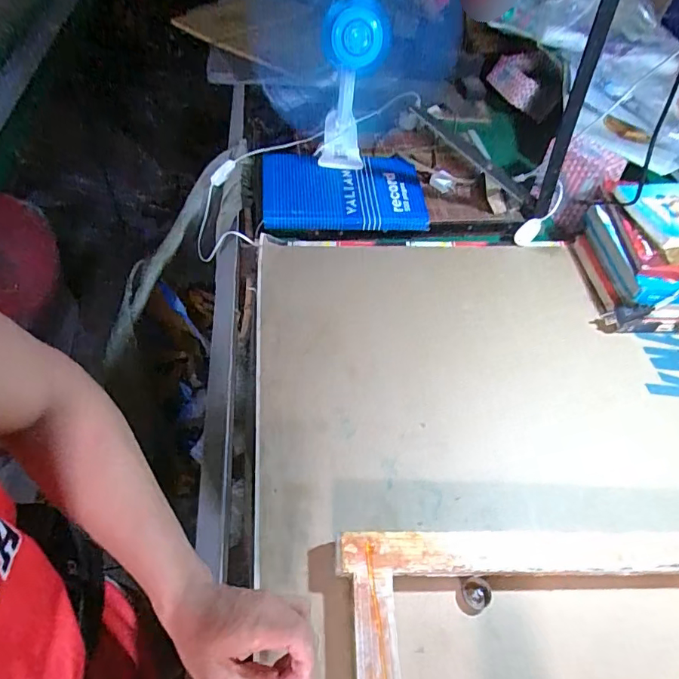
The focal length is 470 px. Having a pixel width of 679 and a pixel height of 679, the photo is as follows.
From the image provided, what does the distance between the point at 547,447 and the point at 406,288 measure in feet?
1.019

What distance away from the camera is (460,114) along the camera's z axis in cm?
107.1

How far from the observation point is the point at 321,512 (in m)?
0.530

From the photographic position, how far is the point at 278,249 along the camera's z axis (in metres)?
0.787

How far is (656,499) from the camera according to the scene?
0.564 metres

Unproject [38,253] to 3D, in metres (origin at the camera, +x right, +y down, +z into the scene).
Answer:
(-0.928, -0.267, 1.444)

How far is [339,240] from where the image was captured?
2.679 ft

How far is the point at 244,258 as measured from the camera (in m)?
0.816

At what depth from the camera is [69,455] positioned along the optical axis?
0.385 meters

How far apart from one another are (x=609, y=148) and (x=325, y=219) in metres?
0.540

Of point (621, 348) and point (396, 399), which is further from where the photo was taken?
point (621, 348)

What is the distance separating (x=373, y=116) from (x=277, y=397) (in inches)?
26.35

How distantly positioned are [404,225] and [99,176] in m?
1.527

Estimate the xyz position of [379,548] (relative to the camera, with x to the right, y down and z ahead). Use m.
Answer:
(0.041, 0.214, 0.479)

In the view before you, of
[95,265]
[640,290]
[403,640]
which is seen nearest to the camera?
[403,640]

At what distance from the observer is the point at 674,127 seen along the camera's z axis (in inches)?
41.85

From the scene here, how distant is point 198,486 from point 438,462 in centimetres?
62.4

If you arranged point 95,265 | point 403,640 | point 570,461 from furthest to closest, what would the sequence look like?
point 95,265, point 570,461, point 403,640

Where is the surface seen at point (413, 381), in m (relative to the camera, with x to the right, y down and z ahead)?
(0.102, 0.058, 0.651)

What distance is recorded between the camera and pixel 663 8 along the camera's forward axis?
134.1 centimetres

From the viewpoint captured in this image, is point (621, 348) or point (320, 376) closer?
point (320, 376)

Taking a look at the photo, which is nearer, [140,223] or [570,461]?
[570,461]

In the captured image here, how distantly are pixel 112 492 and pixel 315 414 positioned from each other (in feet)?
0.864
